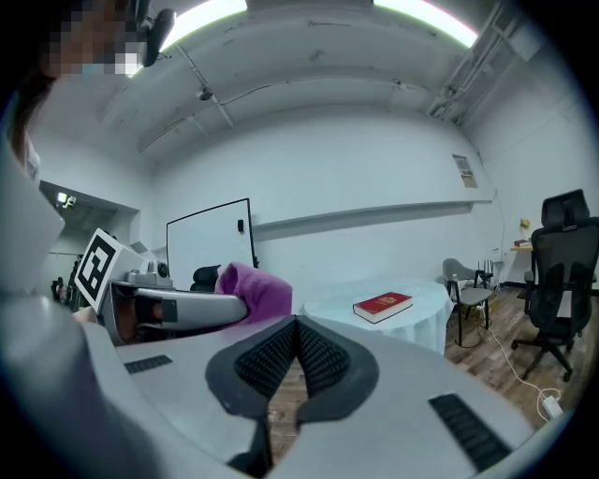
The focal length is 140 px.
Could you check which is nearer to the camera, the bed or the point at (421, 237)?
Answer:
I can't see the bed here.
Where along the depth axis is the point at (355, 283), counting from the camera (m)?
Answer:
Maybe 1.28 m.
